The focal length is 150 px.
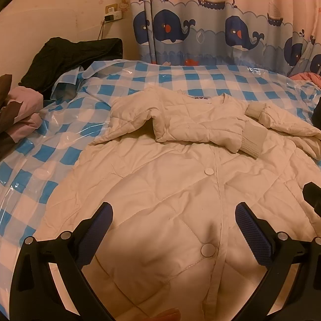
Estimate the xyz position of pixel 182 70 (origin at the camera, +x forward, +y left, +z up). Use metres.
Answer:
(0.643, -0.097, 0.435)

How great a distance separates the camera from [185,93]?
0.518 meters

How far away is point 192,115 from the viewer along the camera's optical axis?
311 millimetres

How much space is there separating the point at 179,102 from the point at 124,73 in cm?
39.0

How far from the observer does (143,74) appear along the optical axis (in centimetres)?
59.8

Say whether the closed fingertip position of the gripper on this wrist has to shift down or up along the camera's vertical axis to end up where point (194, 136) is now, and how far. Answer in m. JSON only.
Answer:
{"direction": "up", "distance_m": 0.079}

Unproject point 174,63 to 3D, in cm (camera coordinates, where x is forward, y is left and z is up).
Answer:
(77.9, -7.3, 58.0)

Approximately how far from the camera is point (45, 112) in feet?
1.276

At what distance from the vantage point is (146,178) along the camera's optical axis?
0.207 meters

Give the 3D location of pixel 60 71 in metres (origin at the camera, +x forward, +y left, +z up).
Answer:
(0.466, 0.438, 0.376)

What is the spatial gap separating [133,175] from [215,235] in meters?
0.133

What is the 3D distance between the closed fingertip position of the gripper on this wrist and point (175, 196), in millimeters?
57

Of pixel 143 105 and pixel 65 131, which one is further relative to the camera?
pixel 65 131

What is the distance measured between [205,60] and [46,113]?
2.809ft

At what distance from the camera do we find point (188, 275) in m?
0.113

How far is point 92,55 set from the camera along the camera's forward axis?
0.550m

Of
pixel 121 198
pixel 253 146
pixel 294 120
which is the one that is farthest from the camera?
pixel 294 120

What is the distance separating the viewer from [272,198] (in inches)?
6.87

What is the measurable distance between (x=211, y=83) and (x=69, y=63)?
639 mm

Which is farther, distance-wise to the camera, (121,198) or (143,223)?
(121,198)

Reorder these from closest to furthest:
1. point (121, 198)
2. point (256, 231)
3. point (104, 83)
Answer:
point (256, 231), point (121, 198), point (104, 83)

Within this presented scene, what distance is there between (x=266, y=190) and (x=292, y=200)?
53mm

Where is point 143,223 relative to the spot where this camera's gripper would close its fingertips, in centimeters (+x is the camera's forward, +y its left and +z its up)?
(2.7, 3.0, -3.4)

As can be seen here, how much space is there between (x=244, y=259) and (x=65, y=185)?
0.876ft

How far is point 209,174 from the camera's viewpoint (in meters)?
0.210

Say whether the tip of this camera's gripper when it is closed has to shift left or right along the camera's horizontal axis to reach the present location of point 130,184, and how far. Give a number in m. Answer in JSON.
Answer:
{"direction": "left", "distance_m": 0.050}

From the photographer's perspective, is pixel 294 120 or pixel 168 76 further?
pixel 168 76
